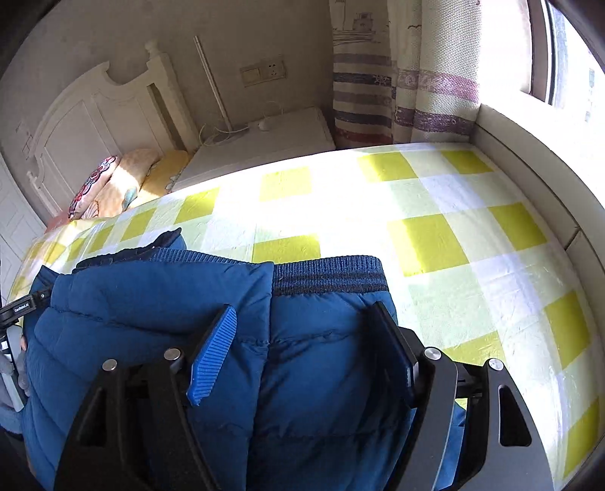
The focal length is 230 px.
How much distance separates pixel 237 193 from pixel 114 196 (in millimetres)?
757

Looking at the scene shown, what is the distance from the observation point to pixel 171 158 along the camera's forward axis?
819mm

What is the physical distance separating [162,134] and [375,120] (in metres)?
0.88

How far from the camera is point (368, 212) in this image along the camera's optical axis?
0.647 feet

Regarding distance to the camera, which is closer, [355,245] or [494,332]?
[494,332]

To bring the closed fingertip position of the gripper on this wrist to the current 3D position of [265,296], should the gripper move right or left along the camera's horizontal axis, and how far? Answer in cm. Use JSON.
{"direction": "left", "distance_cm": 2.3}

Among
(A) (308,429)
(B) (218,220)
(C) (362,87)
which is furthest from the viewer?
(C) (362,87)

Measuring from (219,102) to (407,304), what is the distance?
2.981ft

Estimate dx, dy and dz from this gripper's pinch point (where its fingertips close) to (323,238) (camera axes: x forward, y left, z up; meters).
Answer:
(0.059, -0.014, 0.045)

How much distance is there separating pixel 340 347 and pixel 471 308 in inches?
3.75

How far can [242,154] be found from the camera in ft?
2.16

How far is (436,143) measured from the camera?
256mm

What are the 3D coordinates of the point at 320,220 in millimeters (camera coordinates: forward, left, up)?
(202, -14, 26)

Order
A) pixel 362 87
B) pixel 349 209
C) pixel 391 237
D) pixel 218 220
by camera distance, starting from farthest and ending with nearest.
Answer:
pixel 362 87 → pixel 218 220 → pixel 349 209 → pixel 391 237

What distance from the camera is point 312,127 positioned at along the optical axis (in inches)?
27.09

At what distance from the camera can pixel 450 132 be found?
9.63 inches

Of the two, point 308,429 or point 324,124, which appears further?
point 324,124

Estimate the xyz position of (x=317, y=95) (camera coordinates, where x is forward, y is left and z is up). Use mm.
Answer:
(789, -50, 623)

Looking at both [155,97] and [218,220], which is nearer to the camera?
[218,220]

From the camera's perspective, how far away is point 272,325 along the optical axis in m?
0.12

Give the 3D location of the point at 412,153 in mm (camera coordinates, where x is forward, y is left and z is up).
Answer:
(246, -132, 118)

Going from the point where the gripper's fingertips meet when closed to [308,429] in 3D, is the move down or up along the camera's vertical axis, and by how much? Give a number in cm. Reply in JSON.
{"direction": "down", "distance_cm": 4.8}

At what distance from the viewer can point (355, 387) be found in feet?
0.32

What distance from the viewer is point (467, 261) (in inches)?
5.73

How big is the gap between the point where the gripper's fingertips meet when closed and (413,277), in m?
0.08

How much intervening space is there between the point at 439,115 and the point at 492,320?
0.25 metres

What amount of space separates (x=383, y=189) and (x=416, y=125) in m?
0.14
